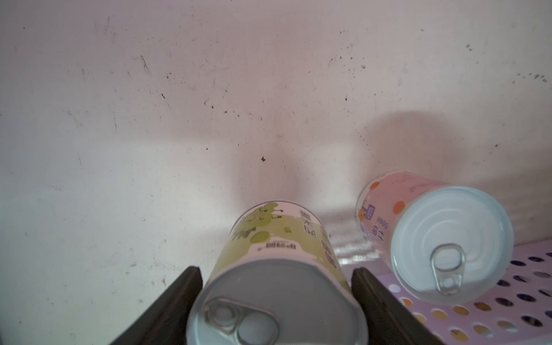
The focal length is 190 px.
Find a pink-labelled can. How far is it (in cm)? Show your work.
Position in the image: (433, 235)
Endpoints: (418, 299), (445, 184)
Span in pixels = √((445 - 418)² + (299 - 184)²) = 118 px
Actual span ≈ 7.4 cm
Distance = focal length · actual span / span in pixels = 190 · 7.4 / 118 = 11.9 cm
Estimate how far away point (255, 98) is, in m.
0.174
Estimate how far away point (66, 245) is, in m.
0.198
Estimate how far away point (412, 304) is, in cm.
14.6
